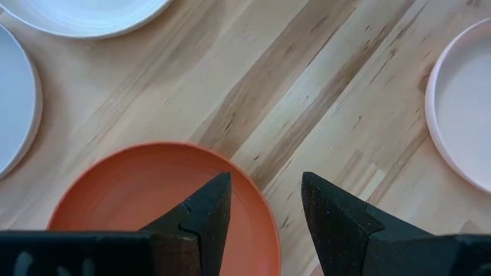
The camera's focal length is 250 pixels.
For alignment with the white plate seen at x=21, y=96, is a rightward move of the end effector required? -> nope
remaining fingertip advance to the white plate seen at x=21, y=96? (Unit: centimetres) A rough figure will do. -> 14 cm
